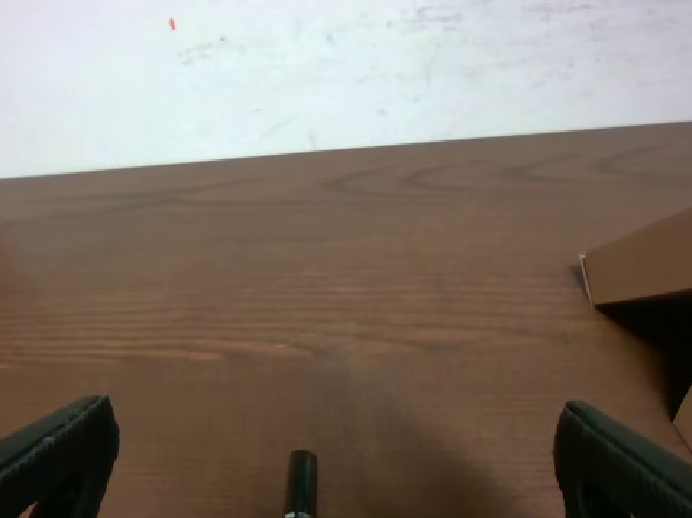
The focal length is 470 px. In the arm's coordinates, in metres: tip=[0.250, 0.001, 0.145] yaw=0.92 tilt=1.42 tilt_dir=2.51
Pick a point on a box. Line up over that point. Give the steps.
Box: at (669, 259)
Where the gripper would land: below the picture
Offset right in the picture ≈ 0.169 m
Offset up in the picture ≈ 0.140 m
Picture right, in the arm's axes = (cos(yaw), sin(yaw)) = (cos(0.92), sin(0.92)) = (0.606, 0.796)
Picture up, in the arm's axes = (-sin(yaw), cos(yaw)) = (-0.796, 0.606)
Move = offset right * picture right + offset up * picture up = 0.169 * (0.606, 0.796) + 0.140 * (-0.796, 0.606) = (-0.009, 0.219) m
Target = tip + move = (0.250, 0.001) + (-0.009, 0.219) = (0.241, 0.220) m
Length of the move = sqrt((-0.009)^2 + 0.219^2) = 0.219 m
Already lined up (within 0.02 m)? 0.219 >= 0.02, so no
